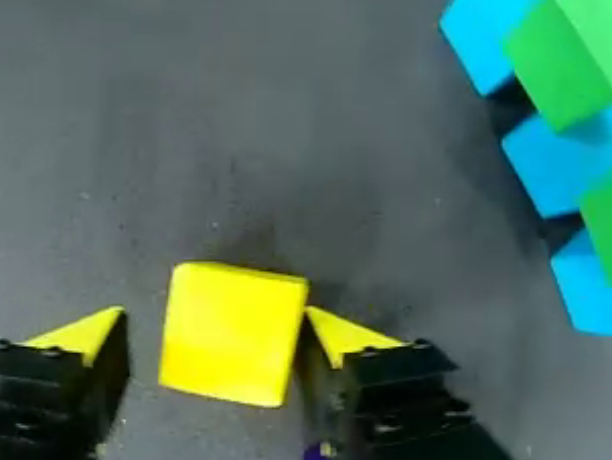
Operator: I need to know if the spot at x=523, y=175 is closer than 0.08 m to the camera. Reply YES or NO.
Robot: NO
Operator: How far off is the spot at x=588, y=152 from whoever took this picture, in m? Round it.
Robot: The spot at x=588, y=152 sits about 0.10 m away.
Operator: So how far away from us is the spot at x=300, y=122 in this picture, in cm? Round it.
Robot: I'd estimate 13 cm.
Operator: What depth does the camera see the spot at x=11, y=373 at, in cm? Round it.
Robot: The spot at x=11, y=373 sits about 6 cm away.
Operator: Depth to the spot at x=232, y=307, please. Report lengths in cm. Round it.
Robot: Roughly 9 cm from the viewpoint.
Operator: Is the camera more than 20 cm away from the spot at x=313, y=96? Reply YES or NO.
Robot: NO
